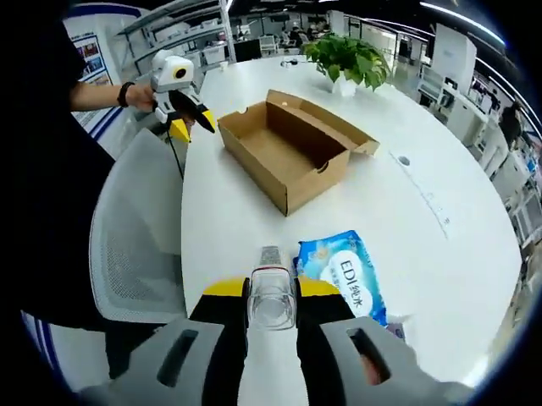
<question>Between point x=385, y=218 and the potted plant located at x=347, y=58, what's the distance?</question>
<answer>approx. 58.6 cm</answer>
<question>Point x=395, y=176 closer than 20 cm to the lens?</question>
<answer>no</answer>
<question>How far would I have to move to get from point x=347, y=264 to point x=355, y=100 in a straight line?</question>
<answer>approx. 70.4 cm</answer>
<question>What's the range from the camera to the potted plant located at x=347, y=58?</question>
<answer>approx. 46.4 cm</answer>
